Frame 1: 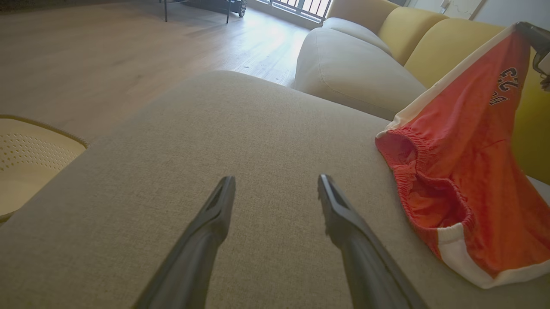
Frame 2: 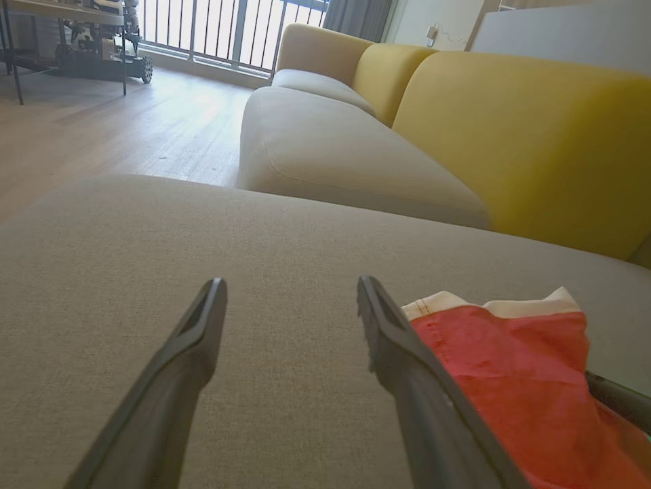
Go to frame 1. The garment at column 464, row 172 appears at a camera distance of two hundred forty millimetres.
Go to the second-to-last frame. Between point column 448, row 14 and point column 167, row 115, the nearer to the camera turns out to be point column 167, row 115.
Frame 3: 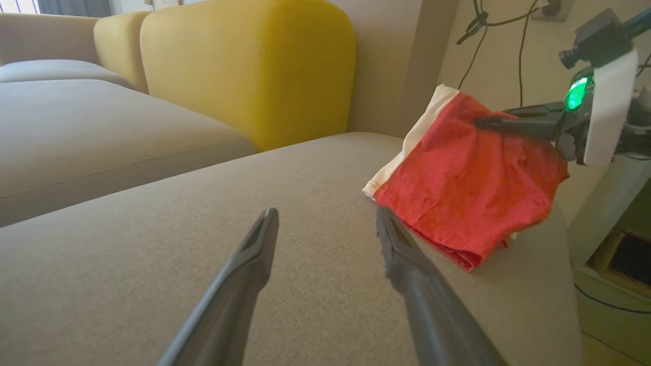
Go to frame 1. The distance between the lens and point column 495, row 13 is one thousand one hundred fifty millimetres.
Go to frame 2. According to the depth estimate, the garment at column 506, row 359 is two hundred thirty millimetres from the camera.
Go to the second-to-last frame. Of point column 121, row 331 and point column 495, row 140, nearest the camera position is point column 121, row 331.
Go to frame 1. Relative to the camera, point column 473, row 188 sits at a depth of two hundred twenty-eight millimetres.
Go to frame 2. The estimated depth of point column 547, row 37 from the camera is one thousand two hundred ten millimetres.
